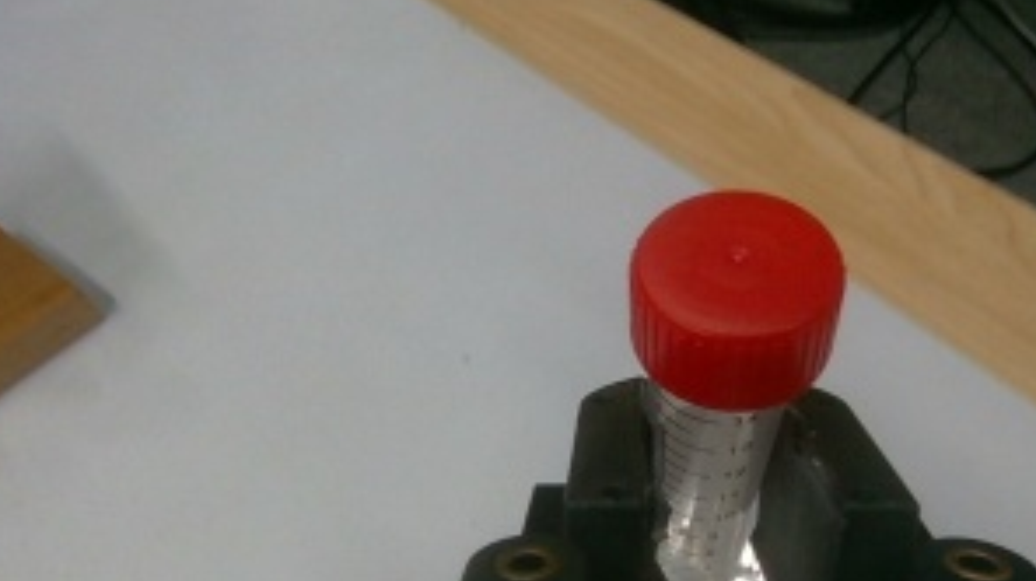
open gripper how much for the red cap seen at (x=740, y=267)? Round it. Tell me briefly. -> About 2 centimetres across.
